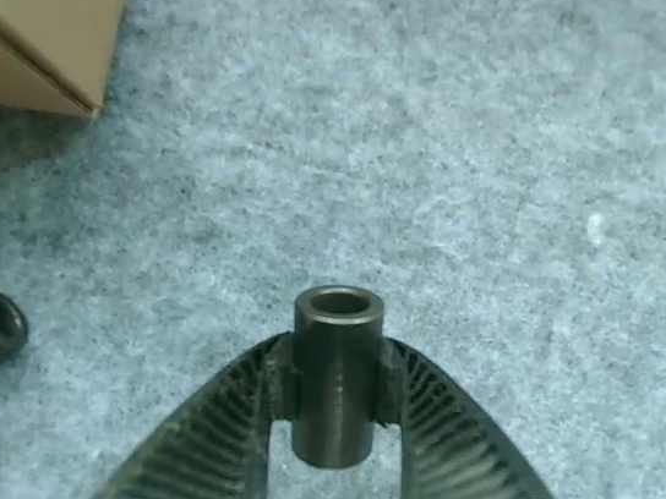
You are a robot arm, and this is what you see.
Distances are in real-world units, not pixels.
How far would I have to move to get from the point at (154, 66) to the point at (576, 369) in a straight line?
approximately 15.0 cm
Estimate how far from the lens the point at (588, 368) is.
approximately 15.3 cm
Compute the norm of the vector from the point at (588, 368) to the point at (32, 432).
approximately 15.5 cm
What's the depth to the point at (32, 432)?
approximately 15.7 cm
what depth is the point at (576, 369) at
approximately 15.3 cm
